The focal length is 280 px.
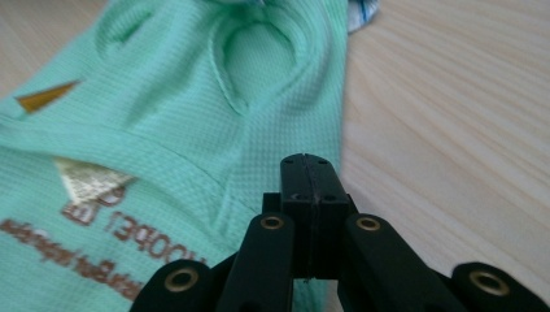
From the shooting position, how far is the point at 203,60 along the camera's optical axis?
0.436 feet

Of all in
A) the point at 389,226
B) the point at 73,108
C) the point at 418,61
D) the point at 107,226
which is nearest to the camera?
the point at 389,226

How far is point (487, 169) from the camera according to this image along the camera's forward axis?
122mm

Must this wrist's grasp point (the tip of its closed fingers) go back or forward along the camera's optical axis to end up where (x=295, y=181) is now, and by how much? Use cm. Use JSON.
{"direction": "back", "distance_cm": 3.4}

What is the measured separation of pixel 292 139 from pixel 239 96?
0.108ft

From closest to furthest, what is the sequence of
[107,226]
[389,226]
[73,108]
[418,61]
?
[389,226] → [107,226] → [73,108] → [418,61]

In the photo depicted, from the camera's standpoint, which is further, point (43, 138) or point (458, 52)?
point (458, 52)

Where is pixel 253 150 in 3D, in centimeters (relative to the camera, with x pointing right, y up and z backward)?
(-0.7, 0.2, -10.0)

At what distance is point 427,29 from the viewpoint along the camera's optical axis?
6.22 inches

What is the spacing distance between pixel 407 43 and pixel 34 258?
0.189m

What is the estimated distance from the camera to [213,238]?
91 millimetres

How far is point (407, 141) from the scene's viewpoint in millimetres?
130

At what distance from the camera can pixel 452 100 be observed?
138 mm

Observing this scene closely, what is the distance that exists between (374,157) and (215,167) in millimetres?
71

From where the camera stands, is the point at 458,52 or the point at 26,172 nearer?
the point at 26,172

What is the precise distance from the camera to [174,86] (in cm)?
12.9

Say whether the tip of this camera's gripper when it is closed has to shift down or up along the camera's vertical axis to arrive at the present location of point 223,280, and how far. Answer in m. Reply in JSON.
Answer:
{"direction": "down", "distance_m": 0.021}

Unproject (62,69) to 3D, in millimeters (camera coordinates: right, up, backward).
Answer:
(-116, 47, -153)

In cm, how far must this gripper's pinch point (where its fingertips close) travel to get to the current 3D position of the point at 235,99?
4.0

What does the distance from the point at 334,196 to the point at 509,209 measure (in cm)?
9.4

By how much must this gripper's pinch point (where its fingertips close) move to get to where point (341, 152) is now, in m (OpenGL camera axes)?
(0.020, 0.008, -0.011)

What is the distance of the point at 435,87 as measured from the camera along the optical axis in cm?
14.2

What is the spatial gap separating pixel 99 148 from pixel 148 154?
0.060 ft

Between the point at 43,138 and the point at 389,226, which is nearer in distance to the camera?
the point at 389,226

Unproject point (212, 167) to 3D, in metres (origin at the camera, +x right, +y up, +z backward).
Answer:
(-0.022, -0.004, -0.099)

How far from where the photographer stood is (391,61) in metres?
0.149

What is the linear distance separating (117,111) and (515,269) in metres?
0.165
